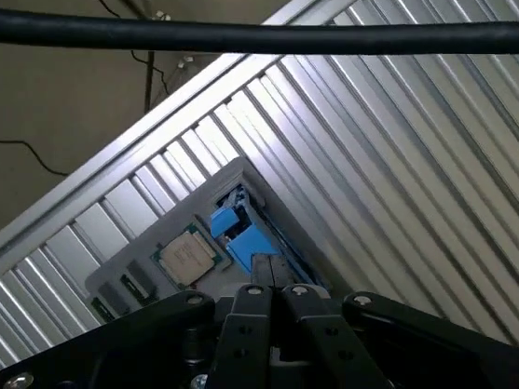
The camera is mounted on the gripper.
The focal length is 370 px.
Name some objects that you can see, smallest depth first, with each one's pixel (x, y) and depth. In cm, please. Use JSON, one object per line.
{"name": "blue plastic part", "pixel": [222, 220], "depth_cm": 19.2}
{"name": "blue plastic part", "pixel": [252, 241], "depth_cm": 19.5}

